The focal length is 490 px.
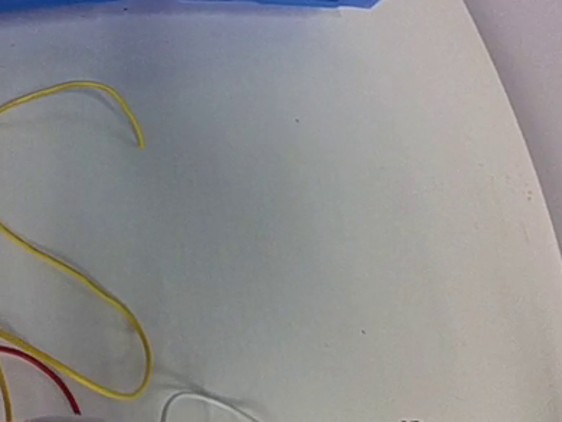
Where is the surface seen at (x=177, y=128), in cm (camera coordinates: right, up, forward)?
(-4.4, 3.5, 20.6)

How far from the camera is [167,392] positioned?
6.43 inches

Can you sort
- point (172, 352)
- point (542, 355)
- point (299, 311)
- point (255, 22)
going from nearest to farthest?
point (172, 352) < point (299, 311) < point (255, 22) < point (542, 355)

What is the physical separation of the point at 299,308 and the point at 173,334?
2.50 inches

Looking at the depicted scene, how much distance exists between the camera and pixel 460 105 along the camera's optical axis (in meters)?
0.412

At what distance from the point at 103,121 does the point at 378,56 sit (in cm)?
22.8

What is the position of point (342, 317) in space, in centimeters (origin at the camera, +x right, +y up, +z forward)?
(3.0, -5.1, 23.0)

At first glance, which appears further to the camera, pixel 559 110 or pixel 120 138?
pixel 559 110

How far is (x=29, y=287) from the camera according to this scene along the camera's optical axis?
5.69 inches

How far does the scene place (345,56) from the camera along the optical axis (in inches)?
12.37

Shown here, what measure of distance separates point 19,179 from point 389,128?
0.767 ft

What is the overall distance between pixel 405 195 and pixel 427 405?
0.415 ft

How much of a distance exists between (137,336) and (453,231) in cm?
23.6

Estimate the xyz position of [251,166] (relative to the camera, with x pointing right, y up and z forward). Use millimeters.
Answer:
(-14, 21, 226)

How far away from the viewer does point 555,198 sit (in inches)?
20.20

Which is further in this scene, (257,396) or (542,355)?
(542,355)

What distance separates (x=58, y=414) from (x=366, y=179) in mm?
204

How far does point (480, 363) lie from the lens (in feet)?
0.979

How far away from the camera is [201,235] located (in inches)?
7.69

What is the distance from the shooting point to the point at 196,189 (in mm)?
202

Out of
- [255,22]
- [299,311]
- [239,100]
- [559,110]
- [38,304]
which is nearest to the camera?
[38,304]

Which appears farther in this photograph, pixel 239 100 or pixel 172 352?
pixel 239 100

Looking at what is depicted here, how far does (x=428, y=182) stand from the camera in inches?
12.84
